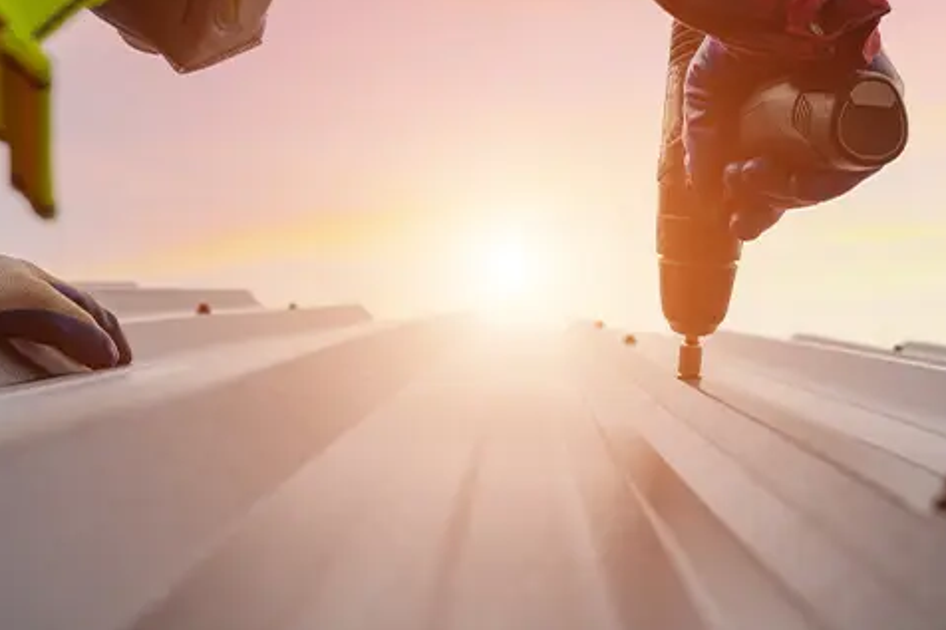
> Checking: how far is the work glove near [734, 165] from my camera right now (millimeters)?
The work glove near [734, 165] sits about 845 mm away.
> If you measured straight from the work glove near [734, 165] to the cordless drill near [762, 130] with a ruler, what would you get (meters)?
Approximately 0.050 m.
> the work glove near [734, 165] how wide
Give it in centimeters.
Something like 12.2 cm.
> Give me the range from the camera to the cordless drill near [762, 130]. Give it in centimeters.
Depth: 80.0 cm.
